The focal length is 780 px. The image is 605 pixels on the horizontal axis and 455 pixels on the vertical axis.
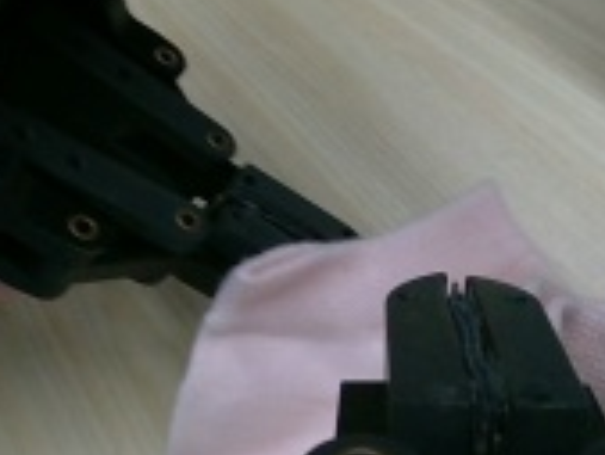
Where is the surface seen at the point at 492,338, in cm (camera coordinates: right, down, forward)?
(2.0, 1.2, 8.1)

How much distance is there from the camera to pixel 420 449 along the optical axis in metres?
0.073

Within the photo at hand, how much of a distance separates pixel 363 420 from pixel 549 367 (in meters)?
0.020

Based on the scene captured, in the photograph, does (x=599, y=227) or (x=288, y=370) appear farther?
(x=599, y=227)

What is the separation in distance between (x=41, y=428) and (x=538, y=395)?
16.0 cm

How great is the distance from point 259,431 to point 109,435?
0.048m

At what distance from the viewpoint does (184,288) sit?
0.212 metres

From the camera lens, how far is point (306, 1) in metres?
0.264

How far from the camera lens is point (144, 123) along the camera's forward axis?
16.8 cm

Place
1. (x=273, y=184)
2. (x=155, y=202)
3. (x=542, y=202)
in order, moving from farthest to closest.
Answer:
(x=542, y=202) → (x=273, y=184) → (x=155, y=202)

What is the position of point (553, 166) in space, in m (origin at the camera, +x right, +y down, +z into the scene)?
(0.068, -0.017, 0.207)

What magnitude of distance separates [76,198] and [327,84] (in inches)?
4.34

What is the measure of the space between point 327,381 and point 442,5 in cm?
13.9

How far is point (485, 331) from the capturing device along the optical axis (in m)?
0.083

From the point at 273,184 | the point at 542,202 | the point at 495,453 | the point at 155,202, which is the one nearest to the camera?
the point at 495,453

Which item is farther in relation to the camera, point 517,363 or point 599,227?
point 599,227

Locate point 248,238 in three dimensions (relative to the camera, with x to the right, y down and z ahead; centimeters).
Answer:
(-1.1, 0.3, 16.6)

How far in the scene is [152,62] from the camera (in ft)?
0.577

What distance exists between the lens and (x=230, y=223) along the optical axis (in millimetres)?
166

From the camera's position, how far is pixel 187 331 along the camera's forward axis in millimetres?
205

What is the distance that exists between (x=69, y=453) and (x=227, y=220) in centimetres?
7.6

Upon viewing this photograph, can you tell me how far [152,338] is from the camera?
8.11 inches
